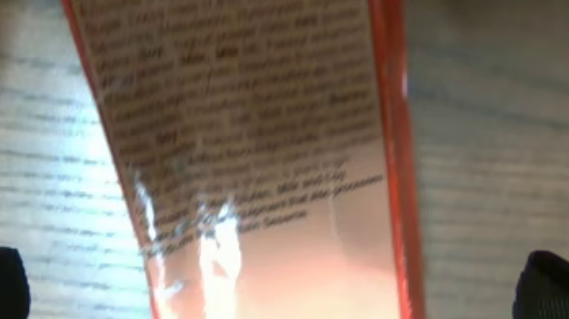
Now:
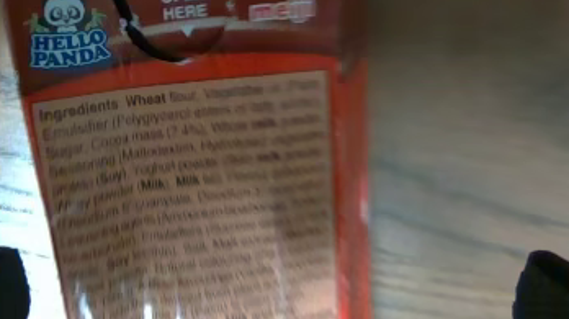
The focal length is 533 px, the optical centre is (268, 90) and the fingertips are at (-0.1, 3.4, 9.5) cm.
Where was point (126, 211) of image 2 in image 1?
[169, 87]
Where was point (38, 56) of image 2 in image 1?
out of view
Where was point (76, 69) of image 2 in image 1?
out of view
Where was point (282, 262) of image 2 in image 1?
[327, 128]
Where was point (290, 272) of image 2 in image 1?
[336, 137]
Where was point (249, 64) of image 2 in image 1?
out of view
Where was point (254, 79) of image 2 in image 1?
out of view
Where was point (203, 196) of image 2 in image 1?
[244, 66]
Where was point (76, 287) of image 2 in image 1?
[129, 163]
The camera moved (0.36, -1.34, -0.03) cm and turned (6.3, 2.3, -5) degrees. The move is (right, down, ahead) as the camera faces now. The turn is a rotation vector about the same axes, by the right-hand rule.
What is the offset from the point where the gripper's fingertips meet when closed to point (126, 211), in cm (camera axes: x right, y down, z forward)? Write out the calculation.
Same point in image 1: (169, 87)
Lens distortion: small
With the camera's turn undone = (169, 87) rotated by (-6.3, -2.3, 5) degrees = (144, 136)
Parallax in y = 136 - 211 = -75 px
Pixels from centre = 136 - 90 = 46 px
Depth = (focal length · move down - pixels from centre · move ahead) / parallax = (533 · (-1.34) - 46 · (-0.03)) / (-75) = (-714.22 - (-1.38)) / (-75) = -712.84 / (-75) = 9.5 cm
Right of the camera = (x - centre x) · depth / focal length = (126 - 268) · 9.5 / 533 = -2.5 cm
Down from the camera = (y - centre y) · depth / focal length = (211 - 90) · 9.5 / 533 = 2.2 cm
Offset = (right, down, depth) - fingertips = (-2.5, 2.2, 9.5) - (-0.1, 3.4, 9.5) = (-2.4, -1.2, 0.0) cm
Between the fingers? maybe
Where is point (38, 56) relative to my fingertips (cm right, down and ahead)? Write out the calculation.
Same point in image 1: out of view, so can't triangulate
Depth ≈ 8.6 cm
Right of the camera = (x - centre x) · depth / focal length = (38 - 268) · 8.6 / 533 = -3.7 cm
Down from the camera = (y - centre y) · depth / focal length = (56 - 90) · 8.6 / 533 = -0.5 cm
Offset = (right, down, depth) - fingertips = (-3.7, -0.5, 8.6) - (-0.1, 3.4, 9.5) = (-3.6, -3.9, -0.9) cm
Between the fingers? no
